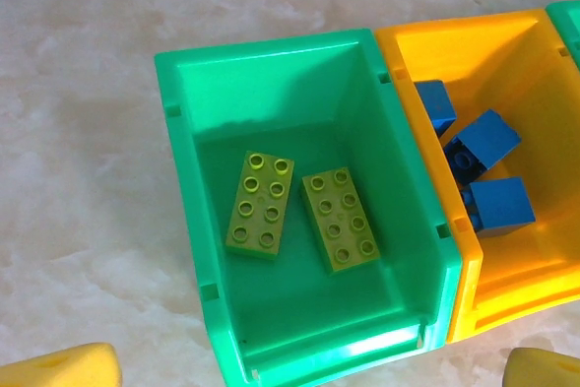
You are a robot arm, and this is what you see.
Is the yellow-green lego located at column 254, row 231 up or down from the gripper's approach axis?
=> down
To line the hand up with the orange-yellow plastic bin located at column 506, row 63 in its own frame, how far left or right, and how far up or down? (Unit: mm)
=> 136 mm right and 56 mm up
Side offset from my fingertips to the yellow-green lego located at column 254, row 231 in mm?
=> 34 mm left
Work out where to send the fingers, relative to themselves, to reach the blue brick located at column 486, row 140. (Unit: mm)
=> 118 mm right, 9 mm up and 190 mm forward
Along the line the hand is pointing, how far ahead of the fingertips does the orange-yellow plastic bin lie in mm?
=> 223 mm
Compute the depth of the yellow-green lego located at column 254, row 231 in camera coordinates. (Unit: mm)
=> 232 mm
